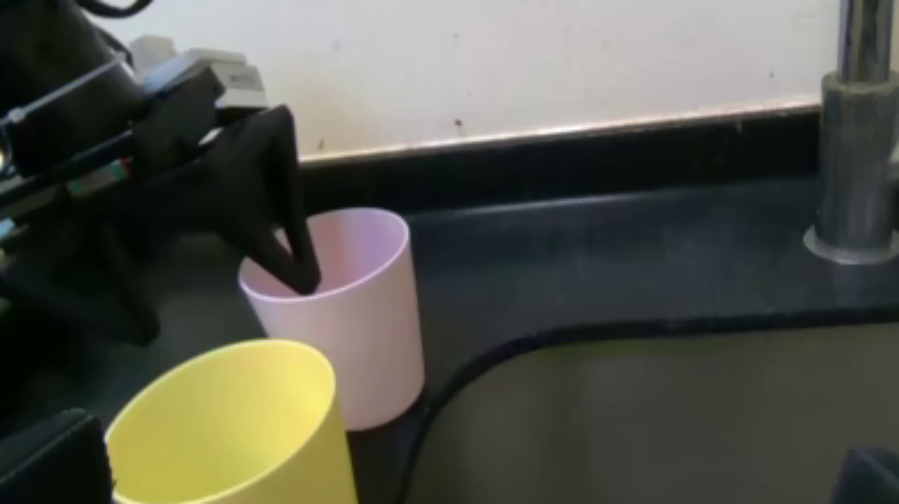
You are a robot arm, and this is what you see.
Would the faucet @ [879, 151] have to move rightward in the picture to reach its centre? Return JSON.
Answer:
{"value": "no"}
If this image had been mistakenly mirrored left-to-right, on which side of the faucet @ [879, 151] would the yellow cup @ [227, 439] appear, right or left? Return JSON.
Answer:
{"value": "right"}
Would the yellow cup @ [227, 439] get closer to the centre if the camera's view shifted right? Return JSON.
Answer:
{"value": "no"}
